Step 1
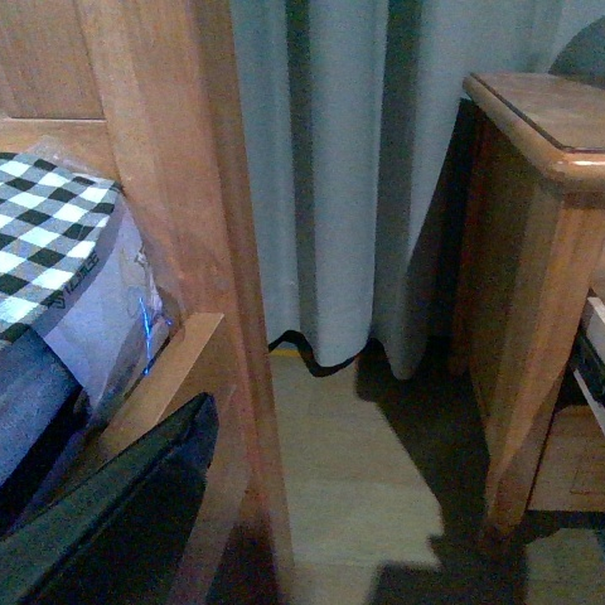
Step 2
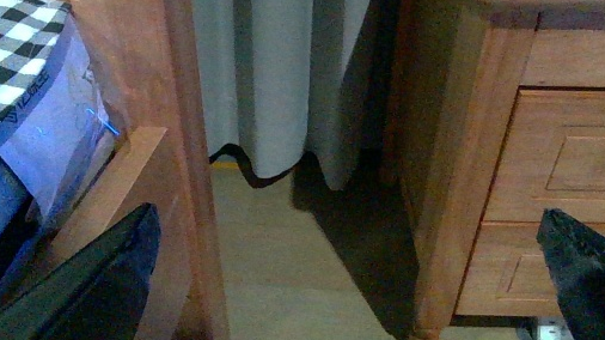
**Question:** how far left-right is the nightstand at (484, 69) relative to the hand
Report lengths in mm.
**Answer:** 128mm right, more or less.

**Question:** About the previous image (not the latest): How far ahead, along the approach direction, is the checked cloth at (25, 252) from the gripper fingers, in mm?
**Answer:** About 131mm, forward only.

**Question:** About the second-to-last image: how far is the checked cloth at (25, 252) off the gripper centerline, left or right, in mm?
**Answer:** Best guess: 164mm left.

